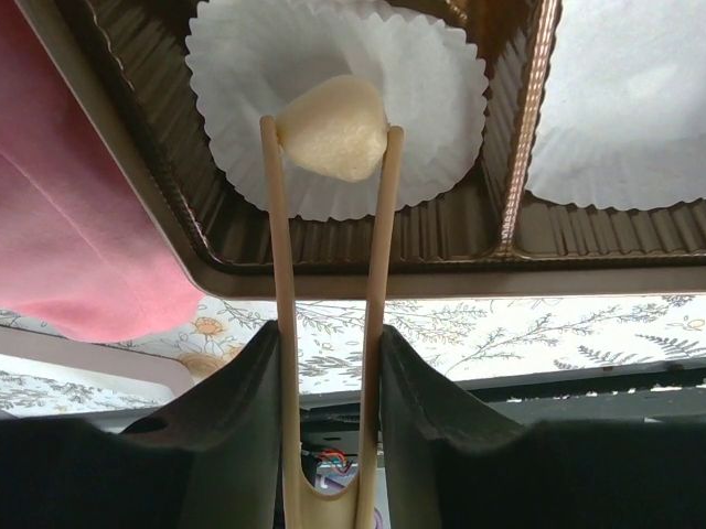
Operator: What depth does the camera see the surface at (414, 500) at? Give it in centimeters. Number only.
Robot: 7.8
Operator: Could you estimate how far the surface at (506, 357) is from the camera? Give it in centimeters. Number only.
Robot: 28.9
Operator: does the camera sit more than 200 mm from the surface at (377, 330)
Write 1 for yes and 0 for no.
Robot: 0
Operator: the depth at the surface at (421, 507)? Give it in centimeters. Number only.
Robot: 7.1
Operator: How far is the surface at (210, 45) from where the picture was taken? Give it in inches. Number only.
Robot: 5.3
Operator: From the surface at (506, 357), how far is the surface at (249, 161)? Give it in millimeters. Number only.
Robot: 204
